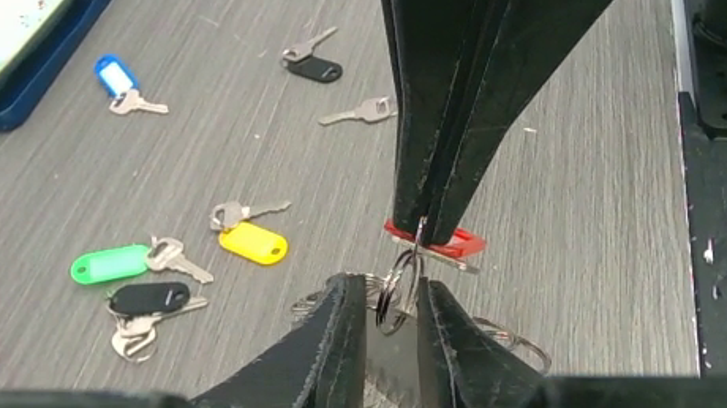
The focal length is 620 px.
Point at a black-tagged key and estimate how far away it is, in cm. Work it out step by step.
Position in the image: (135, 299)
Edges: (109, 304), (189, 294)
Size in the image = √((189 − 109)² + (304 − 294)²) = 81 px
Physical size ≈ 4.8 cm
Depth = focal length × physical size / size in the image = 620 × 4.8 / 81 = 36.7 cm
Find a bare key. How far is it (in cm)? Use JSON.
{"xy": [373, 109], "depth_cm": 44.6}
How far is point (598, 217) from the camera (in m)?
0.37
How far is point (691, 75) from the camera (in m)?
0.43
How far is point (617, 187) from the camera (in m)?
0.38
